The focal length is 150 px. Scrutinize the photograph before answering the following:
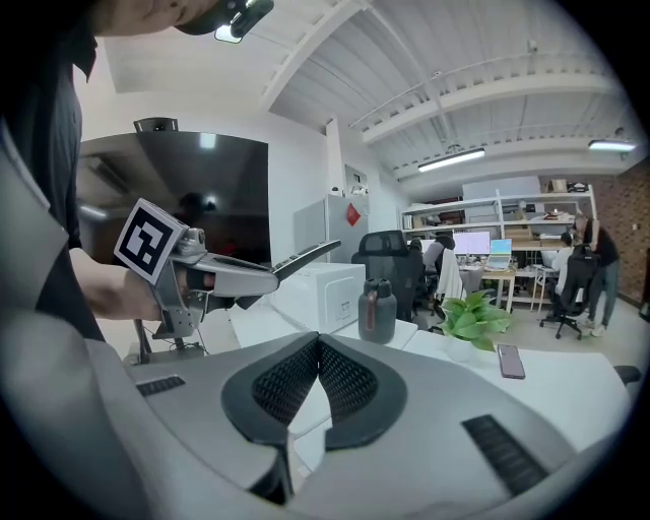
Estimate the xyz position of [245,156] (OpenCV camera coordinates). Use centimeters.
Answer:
(-39.0, -51.8, 65.4)

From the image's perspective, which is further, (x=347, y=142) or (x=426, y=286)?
(x=426, y=286)

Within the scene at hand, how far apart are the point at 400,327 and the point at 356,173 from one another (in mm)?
1846

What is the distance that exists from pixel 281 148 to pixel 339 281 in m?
1.575

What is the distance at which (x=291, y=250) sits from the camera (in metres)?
1.514

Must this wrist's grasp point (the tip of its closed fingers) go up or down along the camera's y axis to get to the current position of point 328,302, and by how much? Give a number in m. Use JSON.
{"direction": "down", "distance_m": 0.108}

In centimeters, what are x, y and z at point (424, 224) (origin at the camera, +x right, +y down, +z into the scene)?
(214.8, -69.0, 282.4)

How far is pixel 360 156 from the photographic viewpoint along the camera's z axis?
1.844 metres

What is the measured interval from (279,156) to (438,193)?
3691 millimetres

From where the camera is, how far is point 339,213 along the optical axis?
45.67 inches

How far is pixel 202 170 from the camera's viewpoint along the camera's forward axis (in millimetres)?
540

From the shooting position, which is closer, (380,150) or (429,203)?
(380,150)

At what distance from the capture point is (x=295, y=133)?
148.3 cm

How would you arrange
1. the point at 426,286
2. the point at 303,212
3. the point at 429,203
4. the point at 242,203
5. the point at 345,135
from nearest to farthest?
1. the point at 242,203
2. the point at 303,212
3. the point at 345,135
4. the point at 426,286
5. the point at 429,203

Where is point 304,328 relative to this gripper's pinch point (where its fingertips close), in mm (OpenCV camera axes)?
(-63, 235, 481)

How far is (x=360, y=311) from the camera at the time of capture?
0.518 meters

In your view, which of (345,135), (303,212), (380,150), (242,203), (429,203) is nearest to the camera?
(242,203)

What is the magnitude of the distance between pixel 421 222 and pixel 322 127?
8.247ft

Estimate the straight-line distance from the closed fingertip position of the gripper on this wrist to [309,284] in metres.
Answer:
0.431

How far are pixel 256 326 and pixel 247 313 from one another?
199 mm

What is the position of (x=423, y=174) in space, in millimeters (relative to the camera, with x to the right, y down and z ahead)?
(2233, -1843, 2760)

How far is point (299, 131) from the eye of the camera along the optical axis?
151.2 centimetres

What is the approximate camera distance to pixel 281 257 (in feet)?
4.765

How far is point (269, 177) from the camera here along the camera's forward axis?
1.345 m

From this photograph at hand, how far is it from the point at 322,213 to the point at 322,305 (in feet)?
2.632

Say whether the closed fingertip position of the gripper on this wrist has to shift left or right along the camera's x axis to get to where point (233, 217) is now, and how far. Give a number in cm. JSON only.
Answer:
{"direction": "left", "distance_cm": 40.6}
